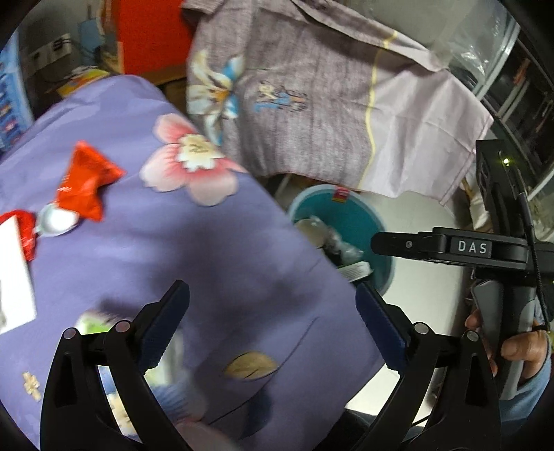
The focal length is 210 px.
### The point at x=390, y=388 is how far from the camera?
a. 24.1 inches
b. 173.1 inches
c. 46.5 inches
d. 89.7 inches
a

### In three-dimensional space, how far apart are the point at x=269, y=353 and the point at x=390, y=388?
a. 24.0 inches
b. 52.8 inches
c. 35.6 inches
c

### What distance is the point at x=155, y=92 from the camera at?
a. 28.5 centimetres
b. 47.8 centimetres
a

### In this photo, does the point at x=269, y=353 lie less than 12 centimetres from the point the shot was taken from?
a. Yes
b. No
b

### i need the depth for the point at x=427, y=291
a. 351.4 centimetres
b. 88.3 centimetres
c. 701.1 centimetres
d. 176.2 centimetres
b

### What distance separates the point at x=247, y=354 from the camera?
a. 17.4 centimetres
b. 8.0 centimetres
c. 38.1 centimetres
a

